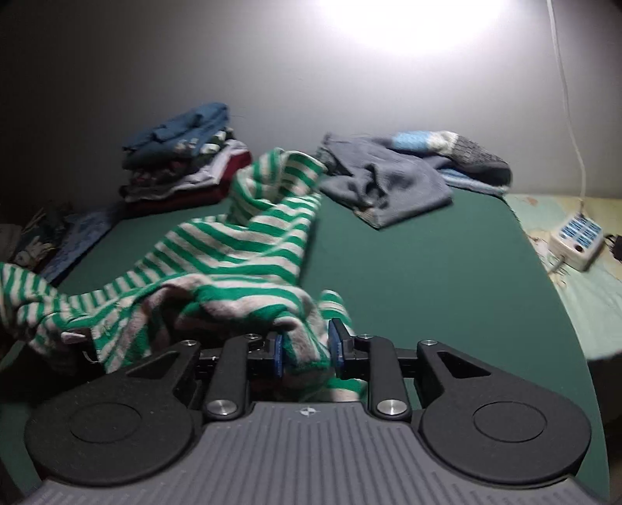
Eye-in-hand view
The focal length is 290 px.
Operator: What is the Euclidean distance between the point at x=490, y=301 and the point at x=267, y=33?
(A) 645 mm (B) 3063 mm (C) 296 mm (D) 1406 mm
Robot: A
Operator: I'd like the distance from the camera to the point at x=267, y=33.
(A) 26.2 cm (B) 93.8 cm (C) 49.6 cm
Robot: C
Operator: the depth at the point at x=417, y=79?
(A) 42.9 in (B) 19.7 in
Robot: B
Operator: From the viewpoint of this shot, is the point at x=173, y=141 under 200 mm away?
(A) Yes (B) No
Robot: B
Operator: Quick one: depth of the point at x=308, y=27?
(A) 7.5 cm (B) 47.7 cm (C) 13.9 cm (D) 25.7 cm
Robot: B
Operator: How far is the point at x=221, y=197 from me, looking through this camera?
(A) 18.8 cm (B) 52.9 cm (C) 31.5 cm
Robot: B
